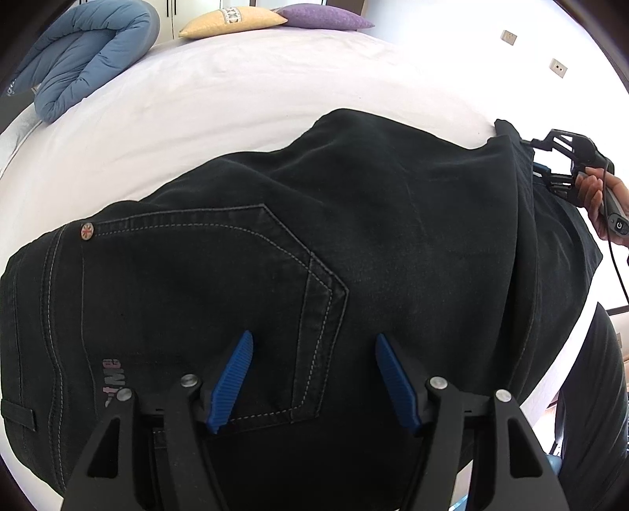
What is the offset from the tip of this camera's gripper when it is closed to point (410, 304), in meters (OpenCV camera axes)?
(0.056, -0.015, 0.002)

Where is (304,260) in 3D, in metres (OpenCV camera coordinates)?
(-0.007, -0.006, 0.135)

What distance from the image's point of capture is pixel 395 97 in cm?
30.7

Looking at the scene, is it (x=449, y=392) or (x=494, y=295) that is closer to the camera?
(x=449, y=392)

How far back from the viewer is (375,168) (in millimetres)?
160

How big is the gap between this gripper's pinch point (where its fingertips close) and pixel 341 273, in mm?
37

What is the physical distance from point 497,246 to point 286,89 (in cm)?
34.2

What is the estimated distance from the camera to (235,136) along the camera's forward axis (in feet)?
0.703

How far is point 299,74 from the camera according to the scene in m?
0.318

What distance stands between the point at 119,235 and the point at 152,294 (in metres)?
0.048

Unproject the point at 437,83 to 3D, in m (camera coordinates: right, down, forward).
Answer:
(0.287, -0.445, 0.381)

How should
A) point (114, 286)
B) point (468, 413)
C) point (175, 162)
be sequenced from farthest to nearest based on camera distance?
point (175, 162) > point (114, 286) > point (468, 413)

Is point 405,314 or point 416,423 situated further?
point 405,314

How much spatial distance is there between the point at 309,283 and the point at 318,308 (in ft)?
0.048

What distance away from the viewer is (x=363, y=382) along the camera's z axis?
122mm

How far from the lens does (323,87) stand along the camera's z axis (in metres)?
0.297

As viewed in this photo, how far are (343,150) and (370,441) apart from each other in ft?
0.649

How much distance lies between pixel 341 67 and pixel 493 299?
0.469 m

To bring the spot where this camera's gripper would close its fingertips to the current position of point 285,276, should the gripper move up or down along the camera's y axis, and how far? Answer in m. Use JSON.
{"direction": "up", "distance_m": 0.032}

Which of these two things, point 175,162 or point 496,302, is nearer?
point 496,302

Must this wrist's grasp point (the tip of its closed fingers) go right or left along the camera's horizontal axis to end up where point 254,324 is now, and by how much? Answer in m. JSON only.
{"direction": "left", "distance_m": 0.034}

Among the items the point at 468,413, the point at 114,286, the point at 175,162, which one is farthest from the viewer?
the point at 175,162

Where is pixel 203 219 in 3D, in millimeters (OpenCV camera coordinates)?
(-68, -31, 131)

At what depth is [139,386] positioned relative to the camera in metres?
0.103

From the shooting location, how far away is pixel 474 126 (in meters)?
0.312

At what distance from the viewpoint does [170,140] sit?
0.204m

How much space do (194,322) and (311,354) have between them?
0.069m
